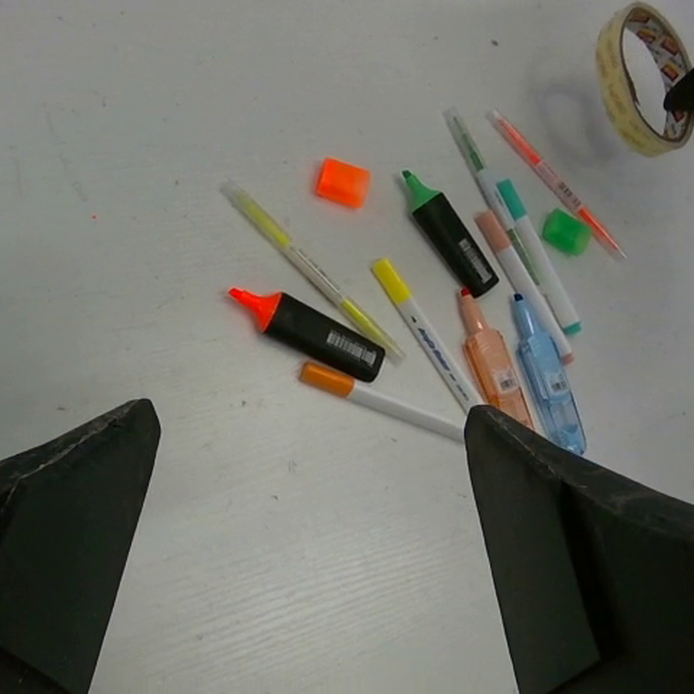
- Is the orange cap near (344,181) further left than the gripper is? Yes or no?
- no
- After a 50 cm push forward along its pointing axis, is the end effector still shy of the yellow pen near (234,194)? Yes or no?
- no
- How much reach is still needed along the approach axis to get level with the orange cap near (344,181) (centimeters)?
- Close to 23.5 cm.
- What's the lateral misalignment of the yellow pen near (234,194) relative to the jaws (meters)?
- Just about 0.054 m to the left.
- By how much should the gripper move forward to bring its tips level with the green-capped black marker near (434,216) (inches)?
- Close to 9.0 in.
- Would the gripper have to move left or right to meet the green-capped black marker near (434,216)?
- Right, I think.
